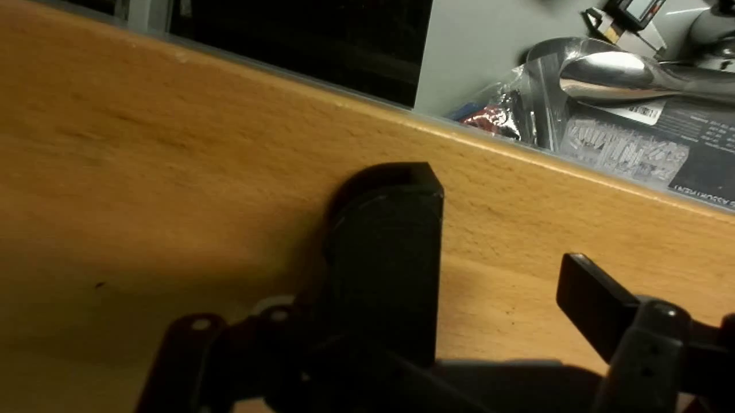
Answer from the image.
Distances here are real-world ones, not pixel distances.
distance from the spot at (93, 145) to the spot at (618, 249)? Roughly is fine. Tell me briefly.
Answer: Close to 10 inches.
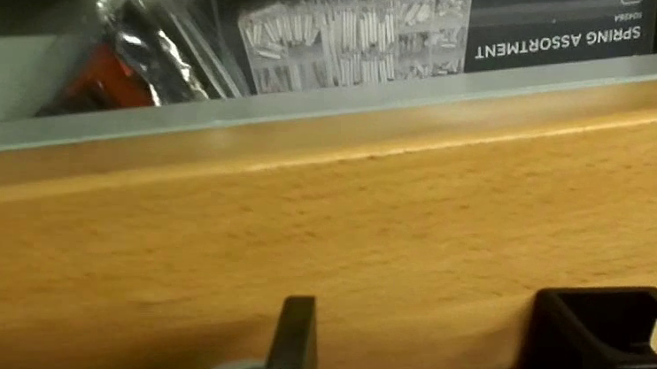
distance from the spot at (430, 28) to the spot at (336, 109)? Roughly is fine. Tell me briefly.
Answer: Close to 4 inches.
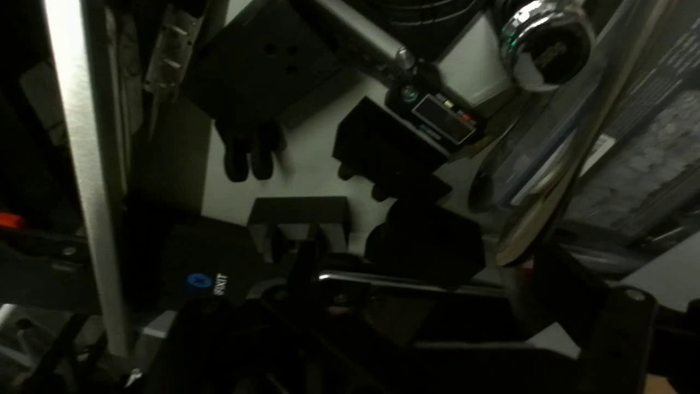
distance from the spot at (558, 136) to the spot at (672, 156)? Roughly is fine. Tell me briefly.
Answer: Close to 3 inches.
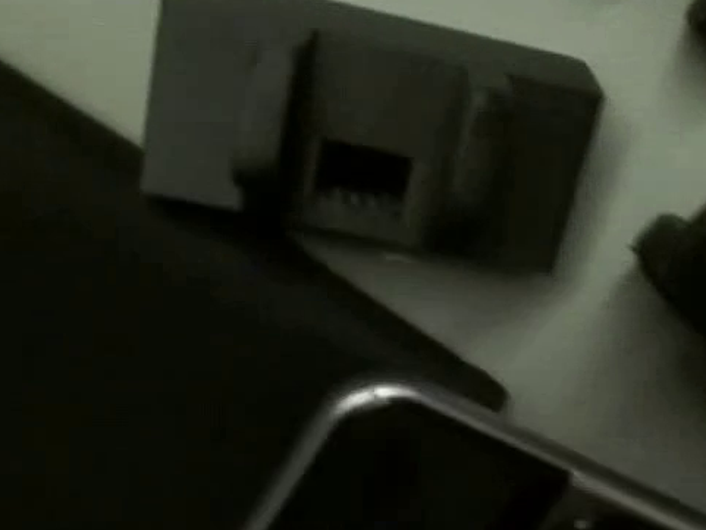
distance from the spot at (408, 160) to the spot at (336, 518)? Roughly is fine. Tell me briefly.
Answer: Close to 3 inches.
